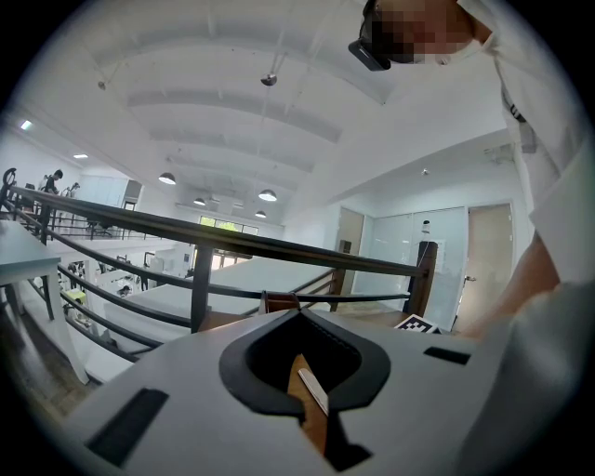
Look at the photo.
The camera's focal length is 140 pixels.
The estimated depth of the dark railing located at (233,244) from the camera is 0.49 m.
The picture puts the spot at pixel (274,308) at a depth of 0.37 m.
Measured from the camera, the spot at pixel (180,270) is 6.12 m away.
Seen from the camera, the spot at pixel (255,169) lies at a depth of 4.81 m.
